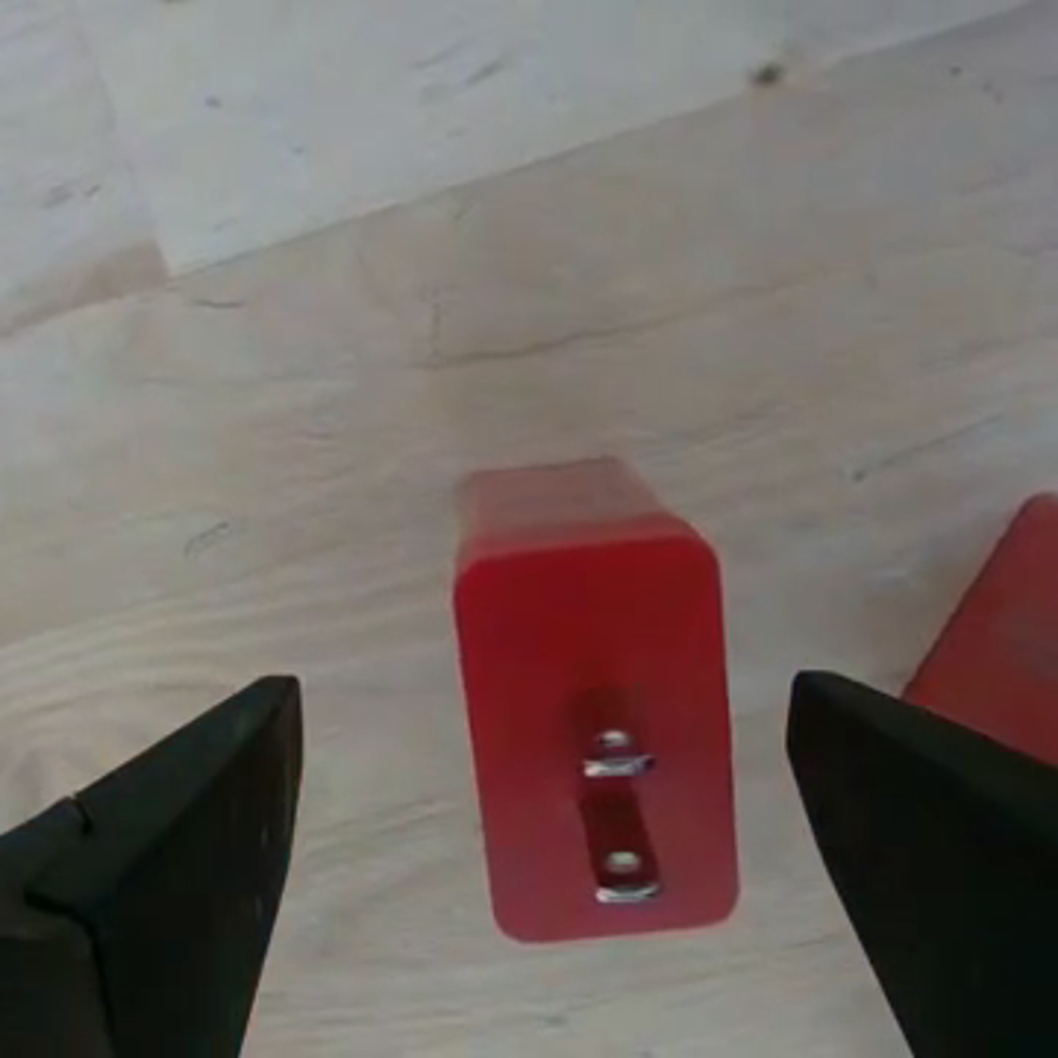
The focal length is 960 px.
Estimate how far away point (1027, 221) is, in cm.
14.0
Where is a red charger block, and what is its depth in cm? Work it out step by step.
Pixel: (586, 586)
Edge pixels: (468, 711), (723, 685)
Size in pixels = √((723 - 468)² + (711 - 685)²) = 256 px
Real size ≈ 2.6 cm
Depth = focal length · real size / size in pixels = 960 · 2.6 / 256 = 9.8 cm
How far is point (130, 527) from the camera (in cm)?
15.4
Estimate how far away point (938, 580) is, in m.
0.15
